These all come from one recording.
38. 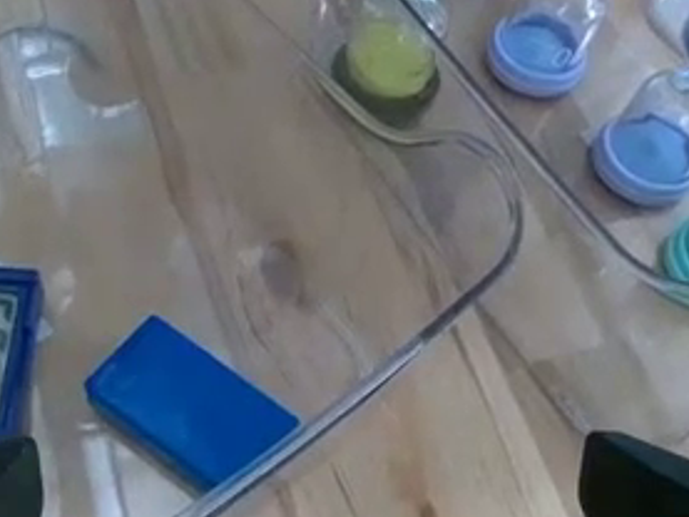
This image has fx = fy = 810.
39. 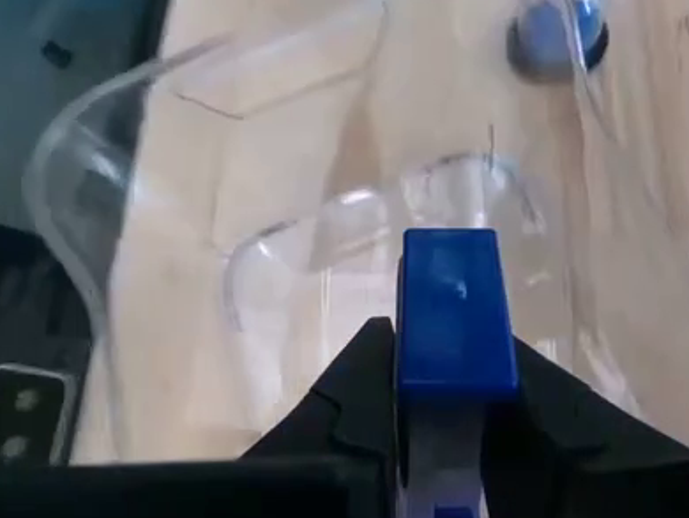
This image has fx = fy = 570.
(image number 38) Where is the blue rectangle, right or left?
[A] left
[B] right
A
